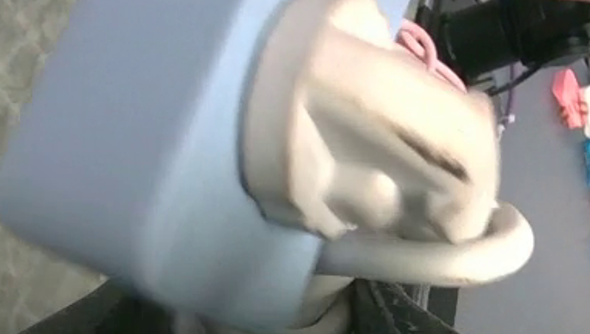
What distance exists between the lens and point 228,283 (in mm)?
81

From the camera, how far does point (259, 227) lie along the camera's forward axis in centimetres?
8.3

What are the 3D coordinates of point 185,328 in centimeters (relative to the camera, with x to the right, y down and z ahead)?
(-2.0, 3.0, 12.1)

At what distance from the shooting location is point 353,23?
3.11 inches

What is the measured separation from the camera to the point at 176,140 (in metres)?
0.069

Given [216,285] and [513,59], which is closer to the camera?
[216,285]

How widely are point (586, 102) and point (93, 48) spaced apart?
86.3cm

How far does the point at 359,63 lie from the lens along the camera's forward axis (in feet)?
0.246

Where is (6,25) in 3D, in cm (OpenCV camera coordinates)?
(-13.2, -6.5, 30.4)

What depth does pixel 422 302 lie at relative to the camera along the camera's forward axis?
0.503 metres

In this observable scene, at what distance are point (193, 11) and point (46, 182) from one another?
0.079 feet

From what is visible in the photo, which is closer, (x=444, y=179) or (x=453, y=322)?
(x=444, y=179)

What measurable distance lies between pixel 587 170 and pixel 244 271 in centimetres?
86.9

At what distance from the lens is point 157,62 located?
7.1cm

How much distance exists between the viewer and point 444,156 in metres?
0.078

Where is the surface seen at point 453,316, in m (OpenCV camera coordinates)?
(0.128, 0.120, 0.534)

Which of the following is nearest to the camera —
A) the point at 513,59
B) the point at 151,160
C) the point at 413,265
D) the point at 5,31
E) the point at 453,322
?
the point at 151,160

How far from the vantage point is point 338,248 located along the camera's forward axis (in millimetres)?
93

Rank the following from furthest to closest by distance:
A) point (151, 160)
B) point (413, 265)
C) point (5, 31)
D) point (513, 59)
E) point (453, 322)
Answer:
point (513, 59)
point (453, 322)
point (5, 31)
point (413, 265)
point (151, 160)

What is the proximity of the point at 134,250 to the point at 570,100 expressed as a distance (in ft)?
2.792
